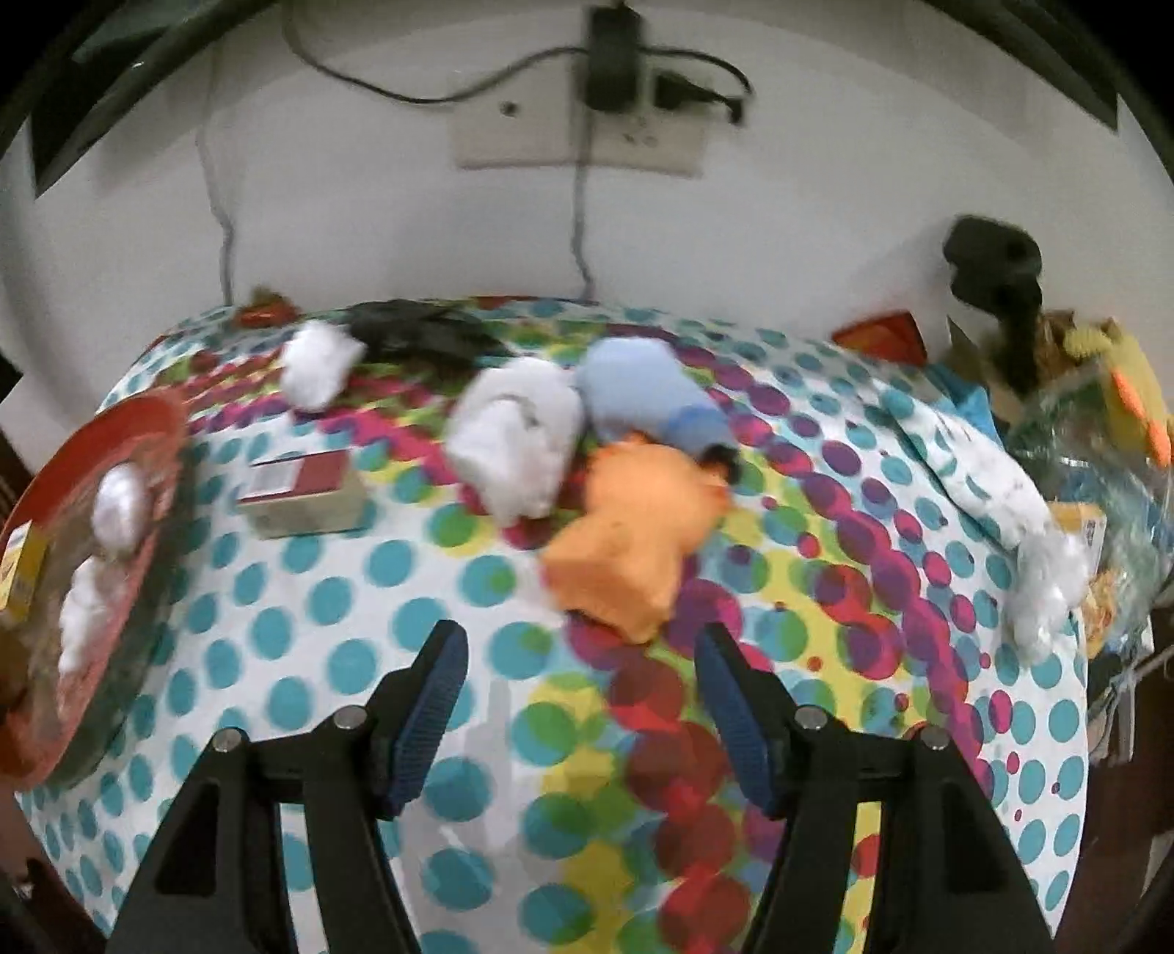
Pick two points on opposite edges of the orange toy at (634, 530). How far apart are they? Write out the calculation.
Real span ≈ 6.9 cm
Edges: (591, 616), (676, 450)
Span in the image = √((676 − 591)² + (616 − 450)²) = 186 px
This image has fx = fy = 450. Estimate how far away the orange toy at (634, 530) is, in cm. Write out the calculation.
Distance from the camera = focal length × real span ÷ span in the image = 450 × 6.9 ÷ 186 = 16.7 cm
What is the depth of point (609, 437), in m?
0.202
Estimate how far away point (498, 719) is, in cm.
14.7
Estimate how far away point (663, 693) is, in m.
0.154
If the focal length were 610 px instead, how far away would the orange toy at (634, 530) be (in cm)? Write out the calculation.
Distance from the camera = focal length × real span ÷ span in the image = 610 × 6.9 ÷ 186 = 22.6 cm
